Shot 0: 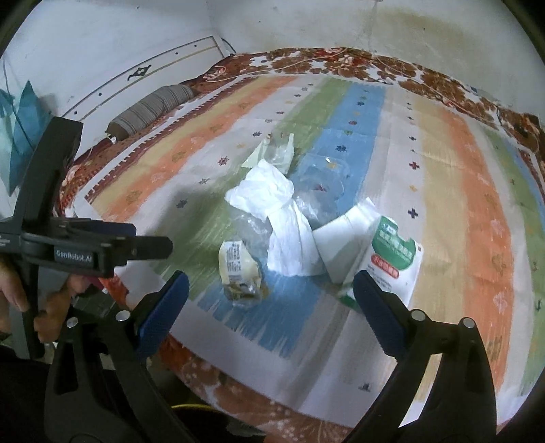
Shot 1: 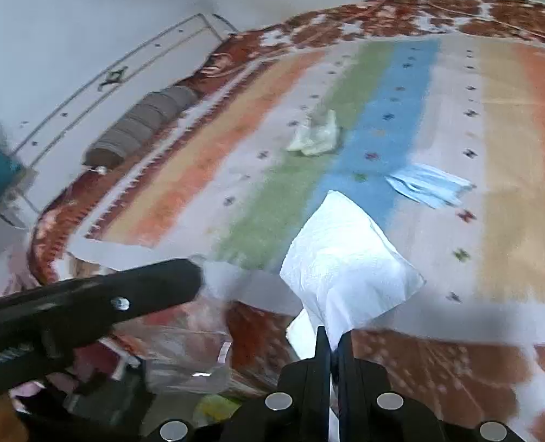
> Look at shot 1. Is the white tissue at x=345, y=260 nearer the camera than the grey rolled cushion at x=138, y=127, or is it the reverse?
The white tissue
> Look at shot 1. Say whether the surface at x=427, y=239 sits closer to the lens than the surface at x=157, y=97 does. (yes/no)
Yes
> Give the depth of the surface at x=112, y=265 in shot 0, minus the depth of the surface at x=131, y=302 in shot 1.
-2.8 centimeters
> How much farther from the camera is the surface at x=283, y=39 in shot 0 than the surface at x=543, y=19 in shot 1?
23.9 centimeters
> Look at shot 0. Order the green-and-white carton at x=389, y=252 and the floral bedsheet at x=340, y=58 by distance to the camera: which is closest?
The green-and-white carton
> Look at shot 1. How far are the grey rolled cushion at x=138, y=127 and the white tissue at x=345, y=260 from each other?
98.0 centimeters
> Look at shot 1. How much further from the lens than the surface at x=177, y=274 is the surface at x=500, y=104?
30.5 centimeters
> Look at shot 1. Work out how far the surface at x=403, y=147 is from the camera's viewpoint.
44.7 centimeters
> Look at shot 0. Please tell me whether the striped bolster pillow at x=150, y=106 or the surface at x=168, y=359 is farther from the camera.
The striped bolster pillow at x=150, y=106
